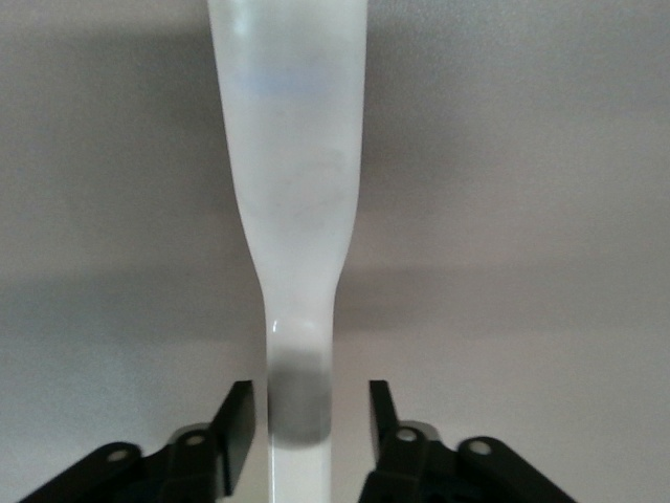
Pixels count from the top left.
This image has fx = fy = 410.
Prompt: Depth of the spot at pixel (317, 366) from the viewer?
Response: ~15.2 cm

Prompt: the camera and the spot at pixel (292, 43) more than 20 cm apart? Write 1 for yes and 0 for no.
Response: 0

Prompt: is the spot at pixel (43, 102) nearer to camera compared to the spot at pixel (232, 129)
Write 1 for yes and 0 for no.
Response: 0

Prompt: Not the pixel distance, the real one: how far is the spot at pixel (43, 102) from the spot at pixel (317, 366)?
Response: ~14.8 cm

Prompt: How far is the spot at pixel (602, 111) to the spot at pixel (232, 129)?
Response: ~13.9 cm

Prompt: How far is the spot at pixel (375, 20) from where the picture was taken?
Response: ~14.1 cm

Prompt: Find the distance between the spot at pixel (120, 103) and the camera.
Response: ~15.7 cm

